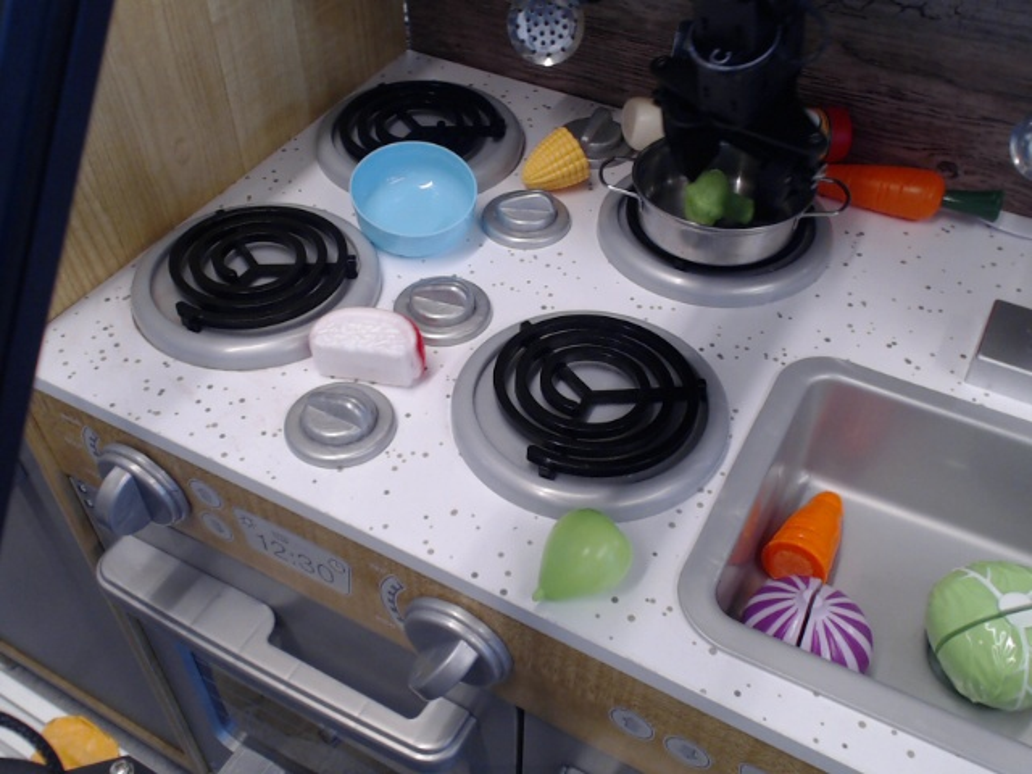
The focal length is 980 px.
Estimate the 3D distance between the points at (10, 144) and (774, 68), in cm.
38.3
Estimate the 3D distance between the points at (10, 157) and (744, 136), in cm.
40.6
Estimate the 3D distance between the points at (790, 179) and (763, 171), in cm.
1.5
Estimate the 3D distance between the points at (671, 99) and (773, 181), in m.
0.07
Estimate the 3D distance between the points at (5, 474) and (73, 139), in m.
0.06
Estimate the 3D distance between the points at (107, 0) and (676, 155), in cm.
41.4
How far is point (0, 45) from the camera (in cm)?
14.8
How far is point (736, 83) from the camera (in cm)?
45.4
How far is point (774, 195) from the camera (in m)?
0.50
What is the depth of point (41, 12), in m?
0.15
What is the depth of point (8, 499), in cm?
18.5
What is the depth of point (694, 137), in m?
0.53
